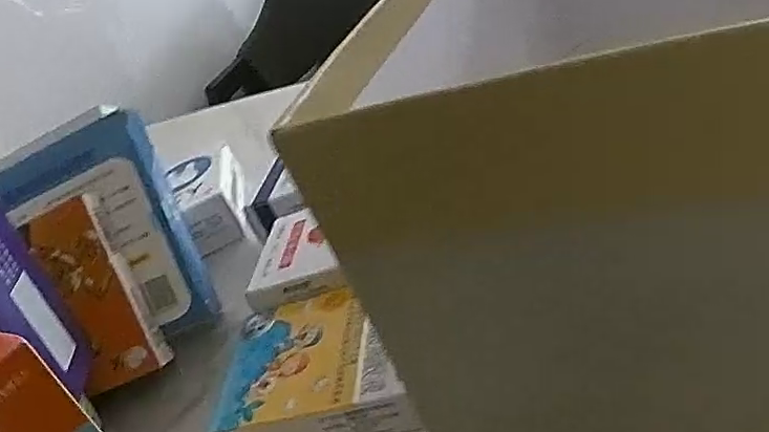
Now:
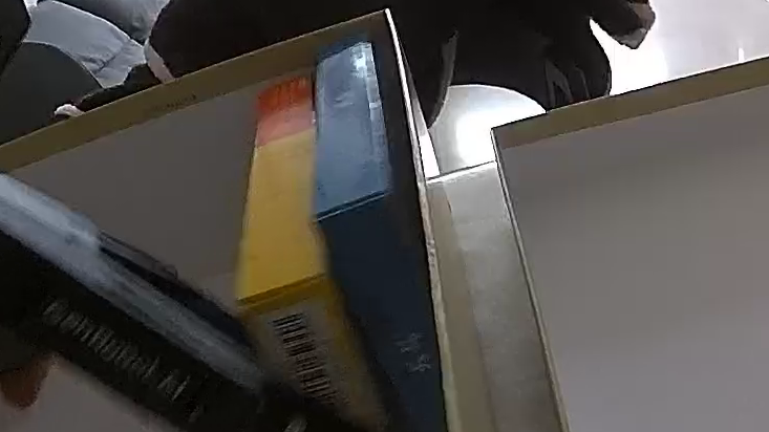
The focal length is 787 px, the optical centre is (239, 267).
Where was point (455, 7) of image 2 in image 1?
out of view
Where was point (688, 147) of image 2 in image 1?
out of view
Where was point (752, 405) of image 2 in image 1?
out of view
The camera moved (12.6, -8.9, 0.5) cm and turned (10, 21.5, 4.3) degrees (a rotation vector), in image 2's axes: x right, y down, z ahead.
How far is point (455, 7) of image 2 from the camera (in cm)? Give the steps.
In image 1: out of view, so can't triangulate
Estimated depth ≈ 85.0 cm
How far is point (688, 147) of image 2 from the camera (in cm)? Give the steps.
In image 1: out of view, so can't triangulate
Estimated depth ≈ 33.4 cm
